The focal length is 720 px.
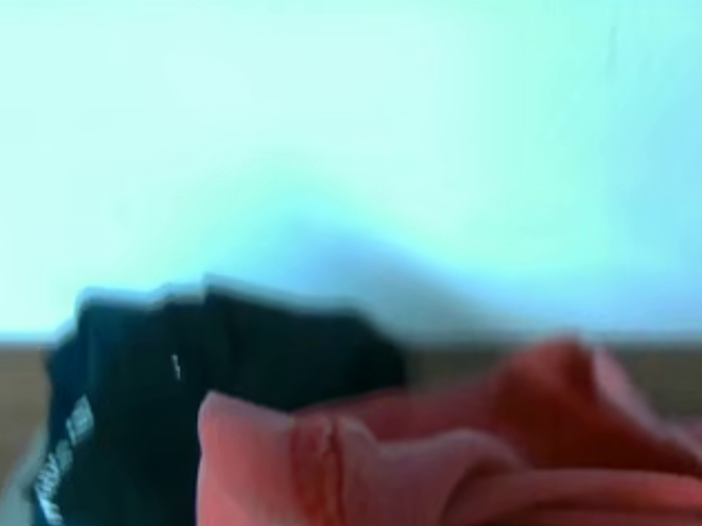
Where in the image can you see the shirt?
[416,496]

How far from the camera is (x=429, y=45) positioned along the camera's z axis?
1.531 feet

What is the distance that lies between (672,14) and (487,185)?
17.1 cm

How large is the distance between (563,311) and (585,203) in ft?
0.43

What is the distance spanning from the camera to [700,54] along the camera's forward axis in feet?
1.50

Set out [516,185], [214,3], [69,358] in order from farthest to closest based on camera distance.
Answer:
[69,358] > [516,185] > [214,3]

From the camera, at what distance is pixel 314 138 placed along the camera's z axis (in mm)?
524

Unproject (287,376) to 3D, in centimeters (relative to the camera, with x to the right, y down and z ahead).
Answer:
(-4.4, 8.0, 51.5)

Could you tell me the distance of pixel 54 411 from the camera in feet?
1.99

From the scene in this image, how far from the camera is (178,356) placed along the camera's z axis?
0.52 metres

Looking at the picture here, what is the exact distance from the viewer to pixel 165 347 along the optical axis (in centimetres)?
52.6

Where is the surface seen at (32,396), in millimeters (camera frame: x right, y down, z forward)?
(-292, 123, 678)

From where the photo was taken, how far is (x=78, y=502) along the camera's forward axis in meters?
0.48

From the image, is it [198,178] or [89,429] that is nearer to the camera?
[89,429]

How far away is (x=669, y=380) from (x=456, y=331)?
20.1 centimetres

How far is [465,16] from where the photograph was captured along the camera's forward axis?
45.2 cm

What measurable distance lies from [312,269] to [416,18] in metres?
0.24
